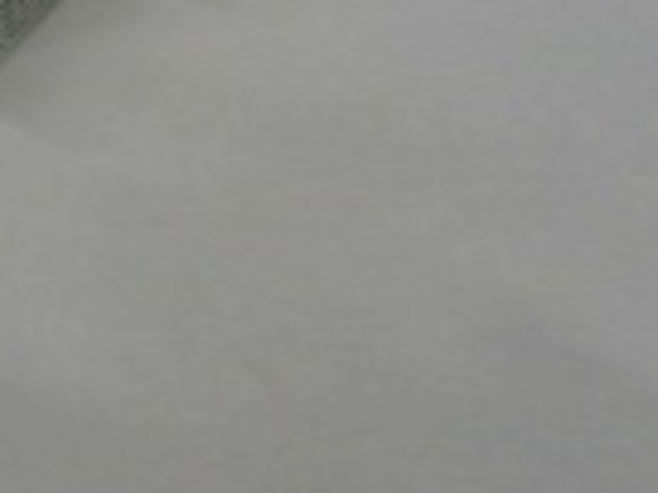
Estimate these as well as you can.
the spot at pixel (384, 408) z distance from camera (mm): 180
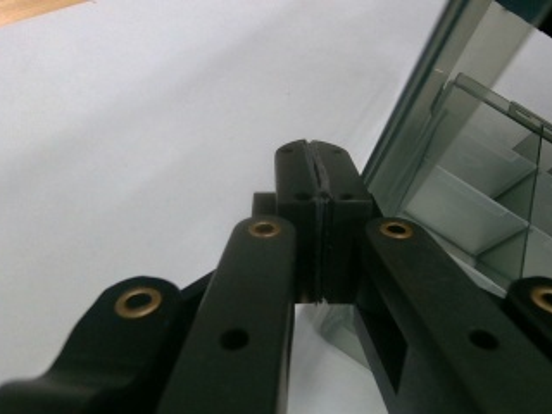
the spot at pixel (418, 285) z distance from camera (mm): 63
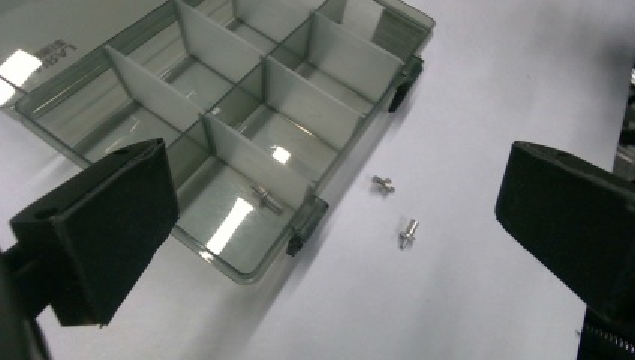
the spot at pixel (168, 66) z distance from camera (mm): 210
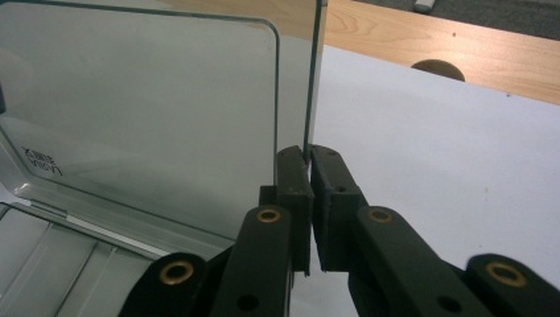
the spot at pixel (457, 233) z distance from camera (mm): 180
